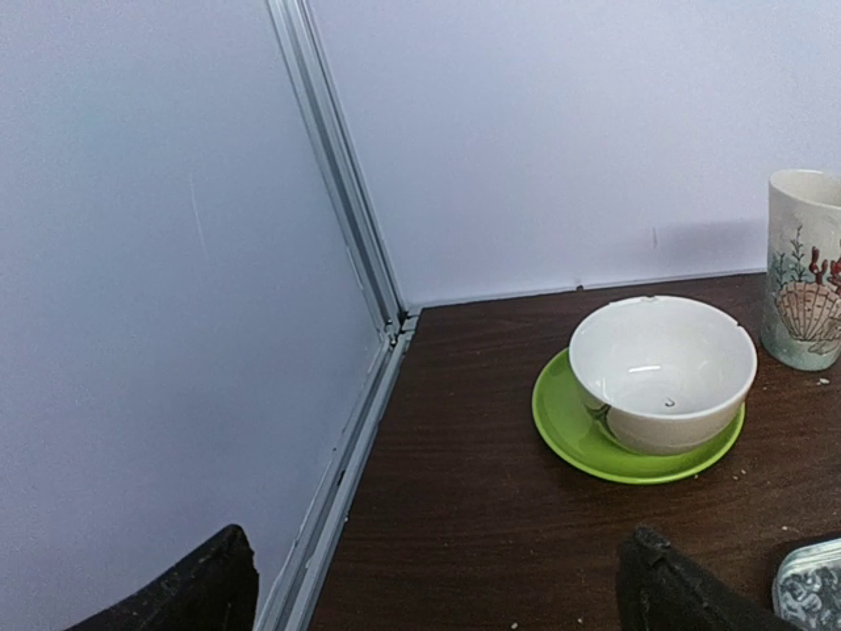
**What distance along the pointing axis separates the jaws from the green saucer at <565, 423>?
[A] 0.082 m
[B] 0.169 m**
B

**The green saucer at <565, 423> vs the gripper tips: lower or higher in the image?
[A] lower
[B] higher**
B

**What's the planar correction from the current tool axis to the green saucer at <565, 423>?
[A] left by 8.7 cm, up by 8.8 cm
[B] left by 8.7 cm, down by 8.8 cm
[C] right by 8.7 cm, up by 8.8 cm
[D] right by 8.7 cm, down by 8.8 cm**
D

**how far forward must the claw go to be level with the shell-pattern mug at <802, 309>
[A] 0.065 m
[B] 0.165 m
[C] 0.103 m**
B

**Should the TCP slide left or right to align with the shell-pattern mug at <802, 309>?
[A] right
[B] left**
A

